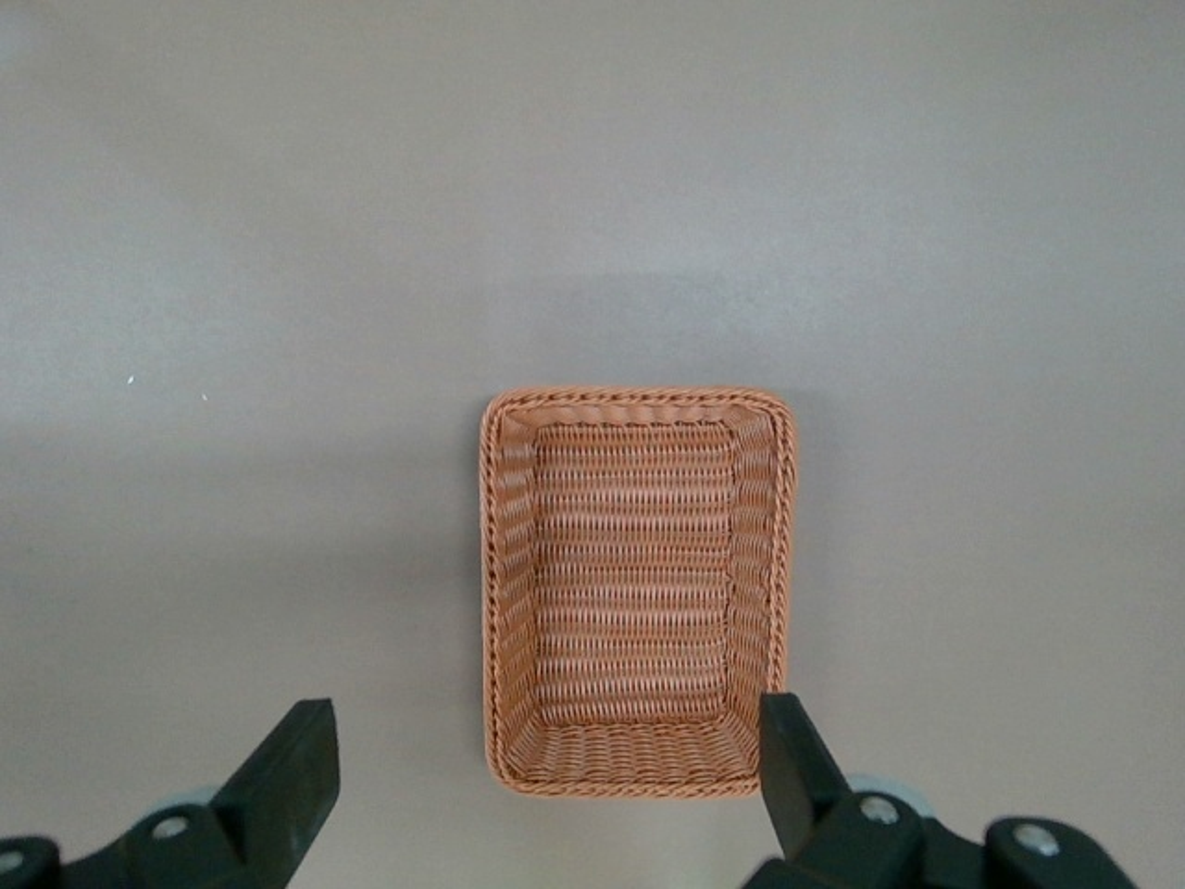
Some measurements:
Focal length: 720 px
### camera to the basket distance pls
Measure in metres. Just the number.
0.604

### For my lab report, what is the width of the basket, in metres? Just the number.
0.239

